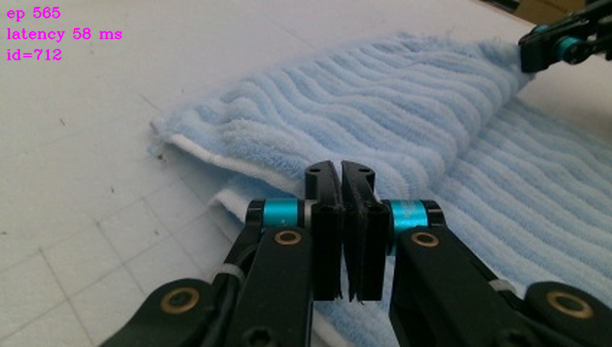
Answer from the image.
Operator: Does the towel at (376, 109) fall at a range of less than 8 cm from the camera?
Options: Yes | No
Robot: No
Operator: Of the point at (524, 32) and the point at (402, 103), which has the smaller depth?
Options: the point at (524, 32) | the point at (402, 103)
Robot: the point at (402, 103)
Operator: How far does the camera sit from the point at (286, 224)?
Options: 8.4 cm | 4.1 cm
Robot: 8.4 cm
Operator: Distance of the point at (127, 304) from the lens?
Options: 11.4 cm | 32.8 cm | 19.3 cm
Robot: 11.4 cm
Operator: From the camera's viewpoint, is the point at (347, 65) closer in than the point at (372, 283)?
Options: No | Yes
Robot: No
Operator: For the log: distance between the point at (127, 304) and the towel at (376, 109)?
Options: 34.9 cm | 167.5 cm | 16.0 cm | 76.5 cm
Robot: 16.0 cm
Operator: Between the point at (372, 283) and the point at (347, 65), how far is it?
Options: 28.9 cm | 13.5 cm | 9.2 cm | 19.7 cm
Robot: 19.7 cm
